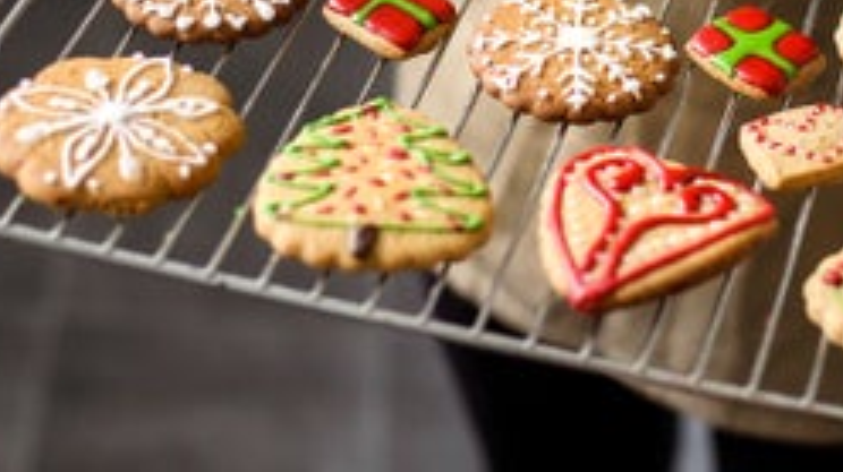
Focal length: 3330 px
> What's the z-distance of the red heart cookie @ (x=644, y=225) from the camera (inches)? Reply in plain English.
The camera sees the red heart cookie @ (x=644, y=225) at a depth of 41.5 inches.
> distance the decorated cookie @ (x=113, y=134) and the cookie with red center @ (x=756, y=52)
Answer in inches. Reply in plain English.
The segment joining the decorated cookie @ (x=113, y=134) and the cookie with red center @ (x=756, y=52) has a length of 8.8 inches.
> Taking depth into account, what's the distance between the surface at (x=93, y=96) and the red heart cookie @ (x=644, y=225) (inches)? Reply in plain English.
The red heart cookie @ (x=644, y=225) lies at a distance from the surface at (x=93, y=96) of about 7.3 inches.
